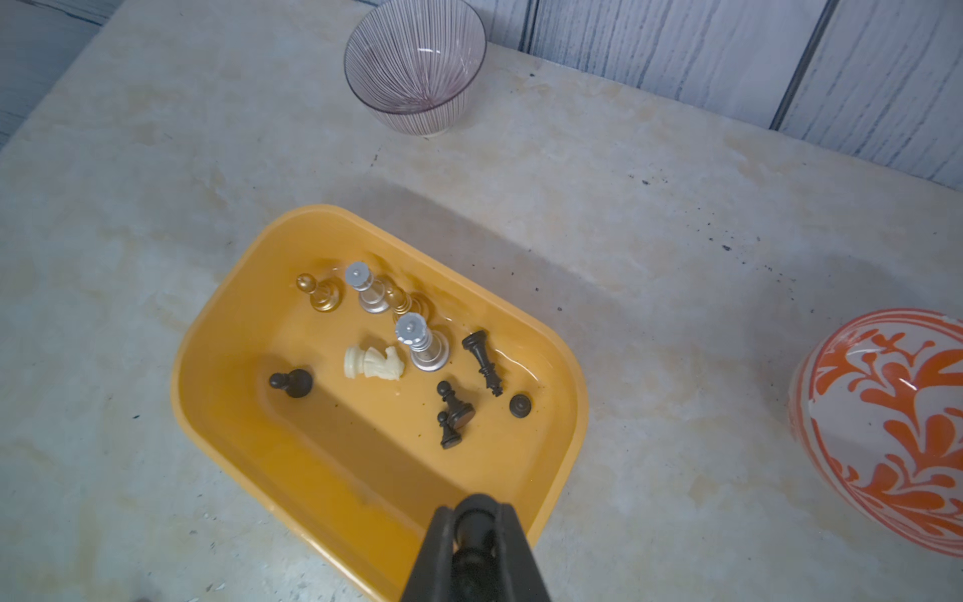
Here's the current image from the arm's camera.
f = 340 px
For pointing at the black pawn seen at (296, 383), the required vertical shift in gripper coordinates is down.
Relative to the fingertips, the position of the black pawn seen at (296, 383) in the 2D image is higher.
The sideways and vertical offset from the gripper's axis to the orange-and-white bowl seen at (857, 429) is 24 cm right and 7 cm down.
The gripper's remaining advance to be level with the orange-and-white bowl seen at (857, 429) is 10 cm.
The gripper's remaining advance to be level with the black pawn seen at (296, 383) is 15 cm.
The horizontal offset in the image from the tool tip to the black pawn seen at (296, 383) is 14 cm left.
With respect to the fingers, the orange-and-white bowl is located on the right.
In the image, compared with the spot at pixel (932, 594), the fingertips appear higher.
